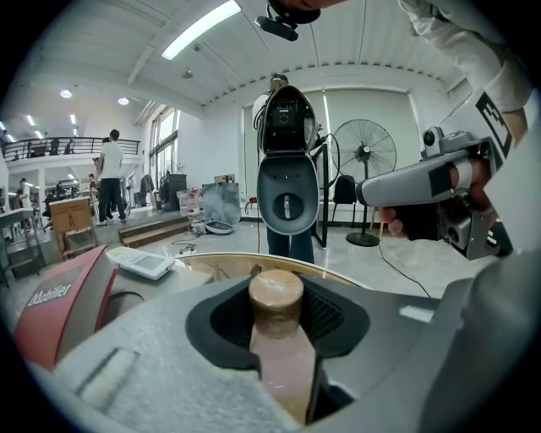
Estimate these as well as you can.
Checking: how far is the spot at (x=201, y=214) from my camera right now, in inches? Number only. 92
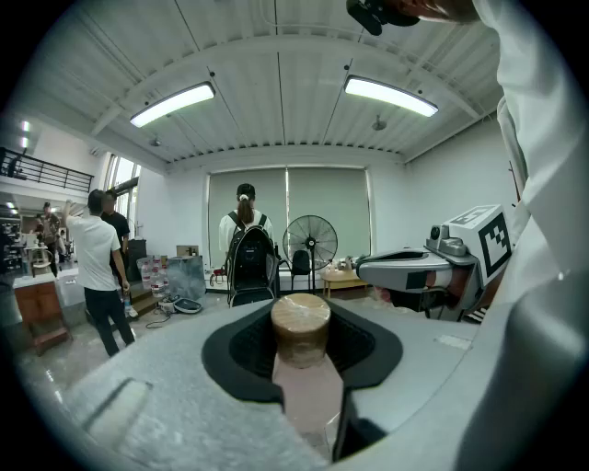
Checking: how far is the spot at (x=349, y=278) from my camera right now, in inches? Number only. 85
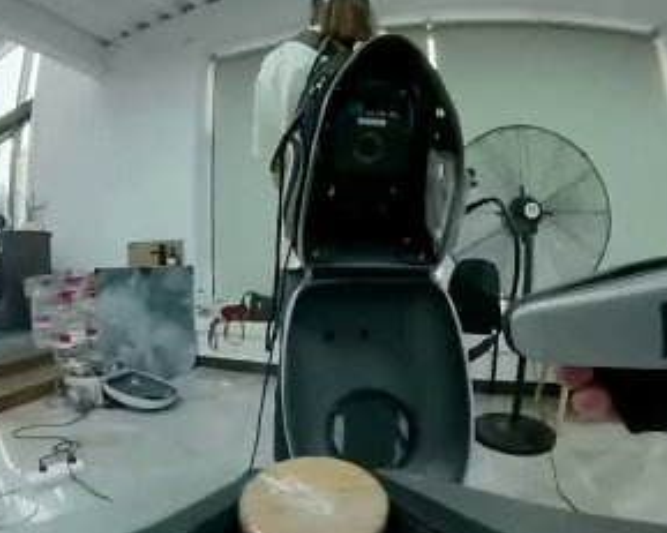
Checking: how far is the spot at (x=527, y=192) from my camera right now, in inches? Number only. 56
